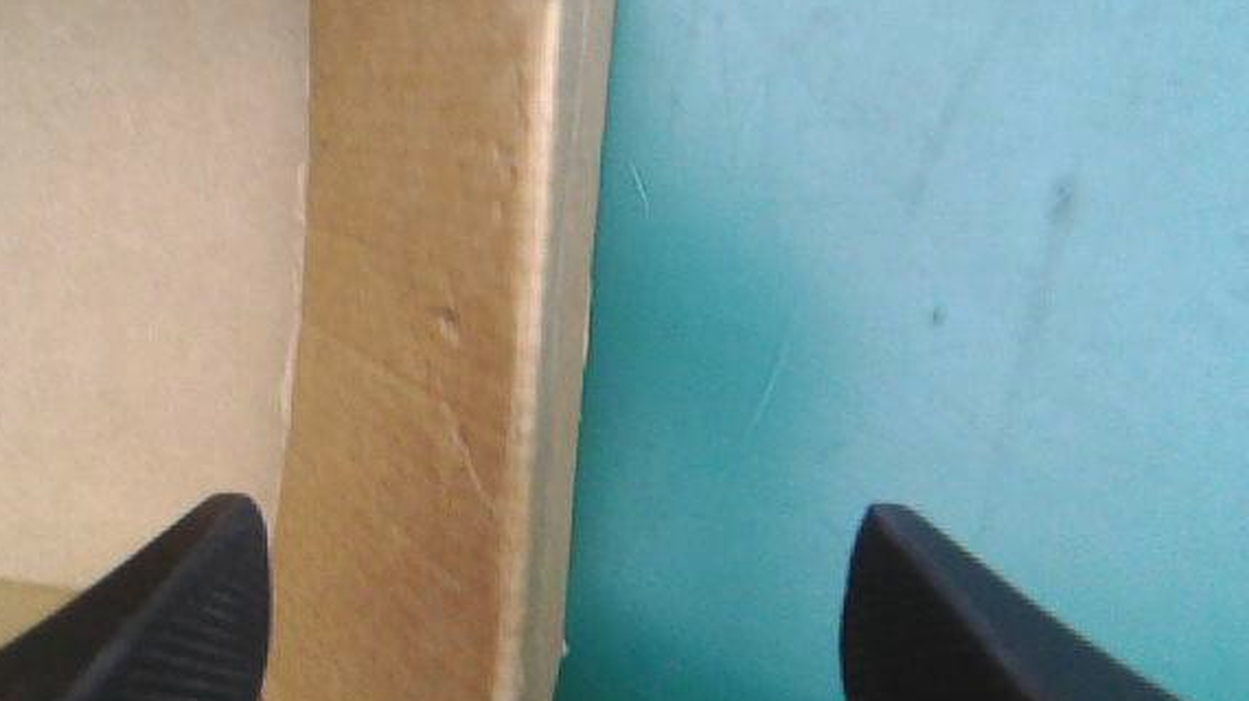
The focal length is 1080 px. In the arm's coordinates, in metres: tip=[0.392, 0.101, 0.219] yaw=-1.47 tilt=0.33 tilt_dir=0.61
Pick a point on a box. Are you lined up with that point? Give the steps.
Box: at (125, 314)
Going straight down, the gripper lands at: (642, 385)
Error right in the picture ~ -0.129 m
Error up in the picture ~ 0.013 m
Picture right, in the arm's axes = (cos(yaw), sin(yaw)) = (cos(-1.47), sin(-1.47)) = (0.101, -0.995)
Picture up, in the arm's axes = (-sin(yaw), cos(yaw)) = (0.995, 0.101)
Move = error right * picture right + error up * picture up = -0.129 * (0.101, -0.995) + 0.013 * (0.995, 0.101) = (0.000, 0.130) m
Target = tip + move = (0.392, 0.101) + (0.000, 0.130) = (0.392, 0.231) m
Length of the move = sqrt(0.000**2 + 0.130**2) = 0.130 m
Lined up (within 0.02 m)? 0.130 >= 0.02, so no
